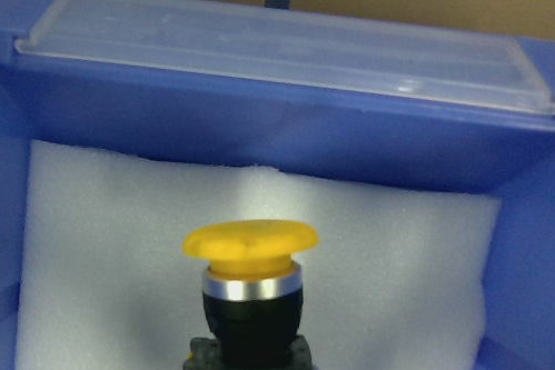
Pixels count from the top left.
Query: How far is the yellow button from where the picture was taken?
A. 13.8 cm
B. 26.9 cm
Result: A
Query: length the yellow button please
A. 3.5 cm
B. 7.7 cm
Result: A
